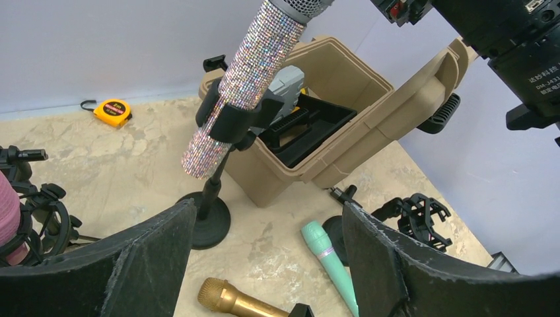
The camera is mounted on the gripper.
Would it be false to say the gold microphone at pixel (x=222, y=298) is to the left of the teal microphone at pixel (x=315, y=237) from the camera's view?
=> no
Fill the blank with left or right so the sentence is correct for the camera view: 'The gripper is not to the ___ of the gold microphone at pixel (x=222, y=298).'
=> left
If a grayscale depth render shows close things white and distant things black, which would be whiter, the gold microphone at pixel (x=222, y=298) or the glittery microphone at pixel (x=277, y=28)?
=> the glittery microphone
